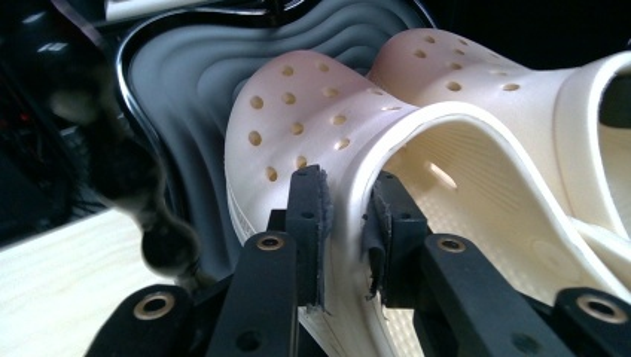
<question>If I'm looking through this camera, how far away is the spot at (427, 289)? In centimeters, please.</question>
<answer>6.9</answer>
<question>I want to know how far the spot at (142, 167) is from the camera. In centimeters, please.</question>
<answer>7.6</answer>
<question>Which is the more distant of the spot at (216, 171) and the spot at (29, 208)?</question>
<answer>spot at (29, 208)</answer>
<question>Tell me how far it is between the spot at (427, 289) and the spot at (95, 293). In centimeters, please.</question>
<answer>37.4</answer>
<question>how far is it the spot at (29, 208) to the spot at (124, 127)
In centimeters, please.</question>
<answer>151.3</answer>
